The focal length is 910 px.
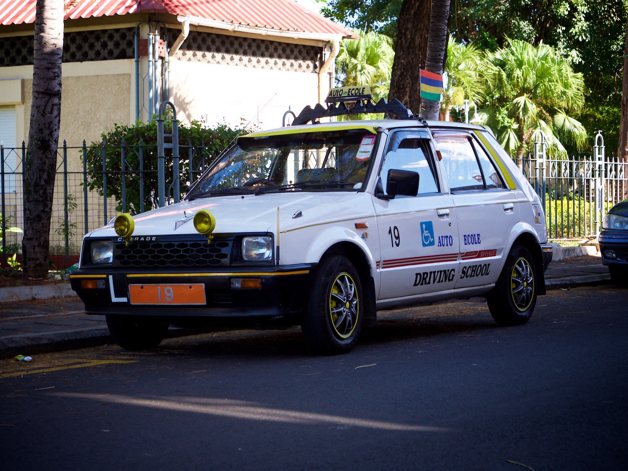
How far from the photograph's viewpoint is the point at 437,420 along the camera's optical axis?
4.57m

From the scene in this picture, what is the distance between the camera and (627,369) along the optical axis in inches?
233

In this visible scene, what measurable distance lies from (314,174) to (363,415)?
111 inches

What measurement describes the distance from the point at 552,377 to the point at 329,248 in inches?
68.1

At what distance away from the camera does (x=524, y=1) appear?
35.6m

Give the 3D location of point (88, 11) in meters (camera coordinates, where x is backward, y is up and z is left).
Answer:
(-16.03, 3.95, 3.97)

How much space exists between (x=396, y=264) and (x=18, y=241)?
10800 mm

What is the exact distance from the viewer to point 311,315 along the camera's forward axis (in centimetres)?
622

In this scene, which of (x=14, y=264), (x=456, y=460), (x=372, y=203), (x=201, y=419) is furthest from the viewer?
(x=14, y=264)

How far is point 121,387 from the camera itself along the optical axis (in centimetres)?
556

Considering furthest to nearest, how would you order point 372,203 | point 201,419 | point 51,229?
point 51,229, point 372,203, point 201,419

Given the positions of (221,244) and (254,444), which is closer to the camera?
(254,444)

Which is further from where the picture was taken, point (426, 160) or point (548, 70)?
point (548, 70)

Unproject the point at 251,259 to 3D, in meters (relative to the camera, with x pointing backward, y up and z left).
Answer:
(-6.08, -0.16, 0.42)

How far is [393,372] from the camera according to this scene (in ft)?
19.3

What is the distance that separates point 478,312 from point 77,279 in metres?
4.55

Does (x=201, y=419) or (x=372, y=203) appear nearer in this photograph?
(x=201, y=419)

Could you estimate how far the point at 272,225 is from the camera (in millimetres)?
6056

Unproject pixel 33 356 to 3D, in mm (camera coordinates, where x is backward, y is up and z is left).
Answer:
(-7050, -940, 2170)

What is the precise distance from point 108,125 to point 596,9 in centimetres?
2495

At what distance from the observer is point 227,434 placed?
14.3 feet

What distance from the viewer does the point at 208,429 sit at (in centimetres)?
447

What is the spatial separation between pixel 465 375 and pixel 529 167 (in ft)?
34.1
